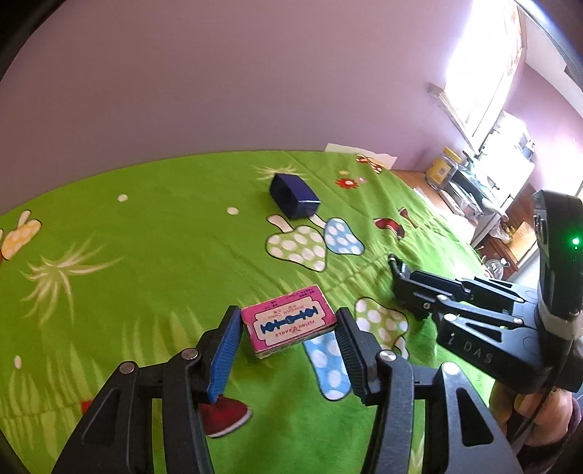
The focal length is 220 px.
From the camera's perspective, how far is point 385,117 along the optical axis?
384 millimetres

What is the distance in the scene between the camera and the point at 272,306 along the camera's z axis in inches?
4.61

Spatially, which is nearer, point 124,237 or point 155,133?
point 124,237

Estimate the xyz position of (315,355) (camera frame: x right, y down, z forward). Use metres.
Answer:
(0.017, 0.065, 0.130)

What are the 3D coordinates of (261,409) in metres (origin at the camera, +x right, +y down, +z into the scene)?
(-0.014, 0.084, 0.099)

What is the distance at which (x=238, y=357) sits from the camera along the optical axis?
0.383 ft

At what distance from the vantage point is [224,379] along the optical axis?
0.077 m

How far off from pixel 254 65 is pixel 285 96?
6.6 centimetres

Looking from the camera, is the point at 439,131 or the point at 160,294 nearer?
the point at 160,294

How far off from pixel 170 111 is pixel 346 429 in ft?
1.023

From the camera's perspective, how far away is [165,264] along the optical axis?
14.1 cm

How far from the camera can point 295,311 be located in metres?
0.116

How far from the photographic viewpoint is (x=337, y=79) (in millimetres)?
258

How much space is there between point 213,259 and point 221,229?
0.032m

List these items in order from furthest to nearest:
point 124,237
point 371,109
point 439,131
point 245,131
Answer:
point 439,131 > point 371,109 > point 245,131 > point 124,237

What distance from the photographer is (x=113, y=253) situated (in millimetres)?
130

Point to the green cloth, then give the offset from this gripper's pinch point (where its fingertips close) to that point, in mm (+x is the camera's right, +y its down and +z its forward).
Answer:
(146, 255), offset (-102, -32, 9)

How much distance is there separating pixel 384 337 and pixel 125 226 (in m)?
0.221

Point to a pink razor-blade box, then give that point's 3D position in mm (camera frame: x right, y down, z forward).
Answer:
(290, 325), at (1, 37, 111)
